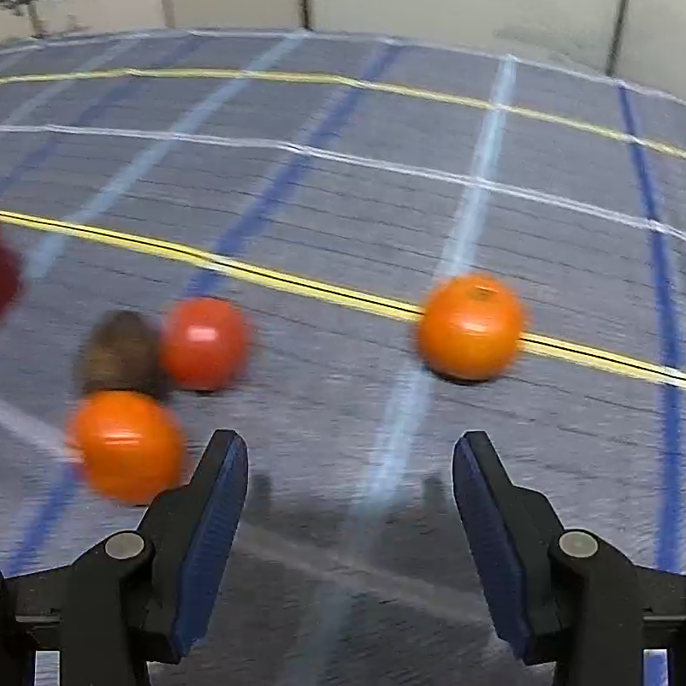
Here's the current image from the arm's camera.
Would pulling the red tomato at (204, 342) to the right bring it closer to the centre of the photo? yes
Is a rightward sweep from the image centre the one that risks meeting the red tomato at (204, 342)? no
